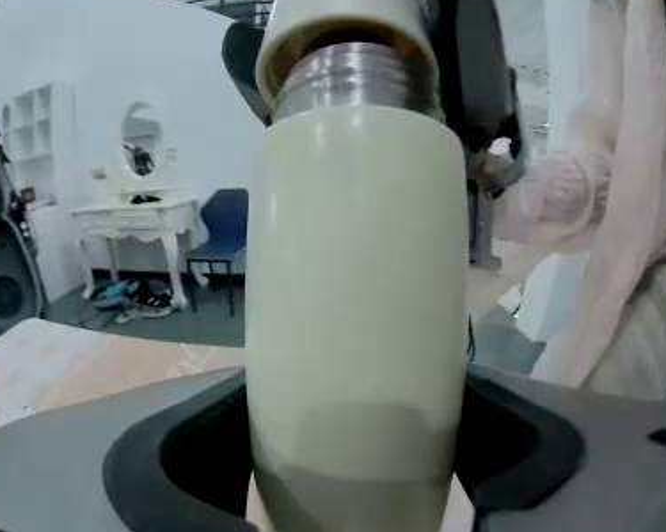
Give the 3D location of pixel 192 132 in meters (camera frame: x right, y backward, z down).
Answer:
(-1.131, -1.844, -1.035)

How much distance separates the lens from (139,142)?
1.857m

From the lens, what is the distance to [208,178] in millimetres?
1979

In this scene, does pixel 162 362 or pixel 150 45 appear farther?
pixel 150 45

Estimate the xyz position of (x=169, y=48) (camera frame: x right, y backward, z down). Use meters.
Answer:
(-1.364, -1.576, -1.708)

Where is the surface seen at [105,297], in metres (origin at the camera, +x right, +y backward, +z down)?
(-1.733, -1.739, 0.279)

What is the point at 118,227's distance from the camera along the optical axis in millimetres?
1661

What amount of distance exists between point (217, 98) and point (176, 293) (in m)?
1.521

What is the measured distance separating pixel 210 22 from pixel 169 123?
0.888 m

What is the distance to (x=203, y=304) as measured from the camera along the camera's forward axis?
1.954 m

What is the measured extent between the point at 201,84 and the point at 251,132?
0.578m

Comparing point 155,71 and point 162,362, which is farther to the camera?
point 155,71

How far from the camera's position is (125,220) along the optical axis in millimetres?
1645

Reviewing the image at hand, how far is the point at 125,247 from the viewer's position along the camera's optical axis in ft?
7.114

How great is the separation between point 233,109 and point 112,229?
50.56 inches

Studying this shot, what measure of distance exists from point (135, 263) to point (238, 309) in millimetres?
1251

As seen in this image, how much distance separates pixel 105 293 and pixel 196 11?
2.341 meters

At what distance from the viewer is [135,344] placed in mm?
355

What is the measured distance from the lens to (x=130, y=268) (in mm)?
2245

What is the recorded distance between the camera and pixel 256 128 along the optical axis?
1873 millimetres

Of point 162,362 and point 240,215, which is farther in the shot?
point 240,215
